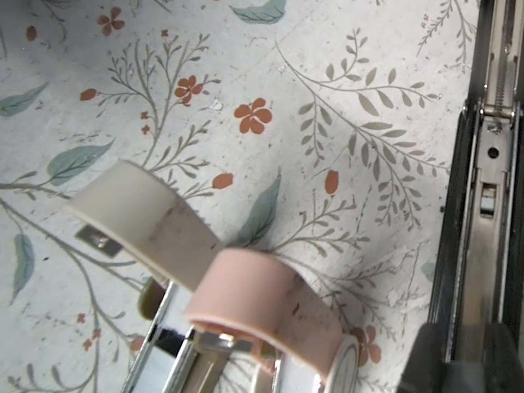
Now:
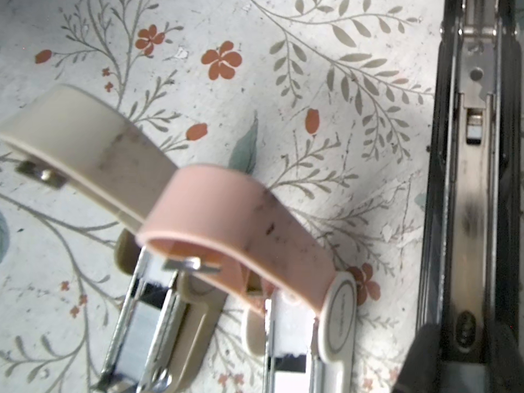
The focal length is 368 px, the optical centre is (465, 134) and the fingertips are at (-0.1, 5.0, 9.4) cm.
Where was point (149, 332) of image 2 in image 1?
[161, 378]
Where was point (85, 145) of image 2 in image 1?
[140, 219]
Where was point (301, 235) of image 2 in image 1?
[318, 307]
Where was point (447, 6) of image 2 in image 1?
[470, 85]
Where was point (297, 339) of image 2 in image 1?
out of view
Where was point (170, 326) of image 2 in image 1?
[180, 373]
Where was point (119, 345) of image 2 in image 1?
[129, 388]
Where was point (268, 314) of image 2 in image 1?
[277, 374]
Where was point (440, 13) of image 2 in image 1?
[462, 92]
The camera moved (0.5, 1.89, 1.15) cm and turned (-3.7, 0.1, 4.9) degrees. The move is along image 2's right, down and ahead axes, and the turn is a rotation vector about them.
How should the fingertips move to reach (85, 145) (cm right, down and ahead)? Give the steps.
In image 1: (140, 219)
Lens distortion: small
Without the rotation = (140, 219) rotated by (3.7, -0.1, -4.9) degrees = (151, 221)
Shift in y = 221 − 145 = 76 px
Pixels from centre = 221 − 134 = 87 px
Depth = (focal length × move down − pixels from centre × move ahead) / shift = (368 × 1.89 − 87 × 1.15) / 76 = (695.52 − 100.05) / 76 = 595.47 / 76 = 7.8 cm
Right of the camera = (x − centre x) × depth / focal length = (85 − 465) × 7.8 / 368 = -8.1 cm
Down from the camera = (y − centre y) × depth / focal length = (145 − 134) × 7.8 / 368 = 0.2 cm
Offset = (right, down, depth) − fingertips = (-8.1, 0.2, 7.8) − (-0.1, 5.0, 9.4) = (-8.0, -4.8, -1.6) cm
Between the fingers? no
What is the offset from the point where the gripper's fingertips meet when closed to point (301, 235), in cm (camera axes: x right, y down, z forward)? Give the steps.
In image 1: (318, 307)
Lens distortion: small, but non-square pixels can throw off triangulation
Depth by eye ≈ 10.0 cm
Right of the camera ≈ -4.4 cm
Down from the camera ≈ 2.6 cm
Offset = (right, down, depth) − fingertips = (-4.4, 2.6, 10.0) − (-0.1, 5.0, 9.4) = (-4.3, -2.4, 0.6) cm
Between the fingers? no
